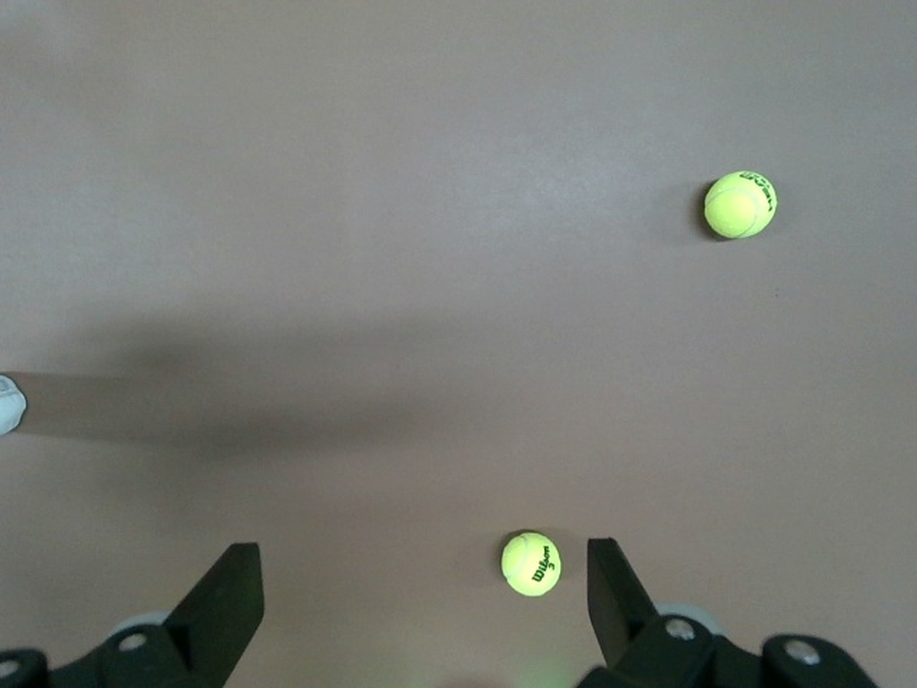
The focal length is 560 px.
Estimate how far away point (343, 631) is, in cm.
69.6
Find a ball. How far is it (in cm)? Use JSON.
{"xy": [740, 204], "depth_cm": 54.6}
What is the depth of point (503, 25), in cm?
56.5
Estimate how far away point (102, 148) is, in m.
0.589
